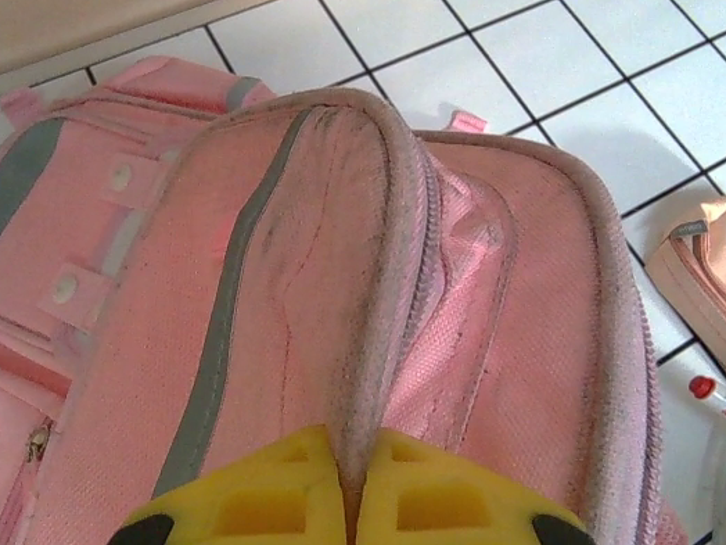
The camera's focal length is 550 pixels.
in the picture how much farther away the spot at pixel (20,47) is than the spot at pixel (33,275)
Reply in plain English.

Behind the spot at pixel (33,275), at a greater camera distance, sits the spot at pixel (20,47), by 8.4 centimeters.

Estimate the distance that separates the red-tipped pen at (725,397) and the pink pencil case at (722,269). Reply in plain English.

The distance separating the red-tipped pen at (725,397) and the pink pencil case at (722,269) is roughly 8.7 centimeters.

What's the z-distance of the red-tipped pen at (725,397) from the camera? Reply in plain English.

The red-tipped pen at (725,397) appears at a camera distance of 38.1 centimeters.

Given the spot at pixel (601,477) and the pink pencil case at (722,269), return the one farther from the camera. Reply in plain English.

Of the spot at pixel (601,477) and the pink pencil case at (722,269), the one farther from the camera is the pink pencil case at (722,269).

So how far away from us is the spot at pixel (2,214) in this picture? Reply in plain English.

In this image, the depth of the spot at pixel (2,214) is roughly 33.3 centimeters.

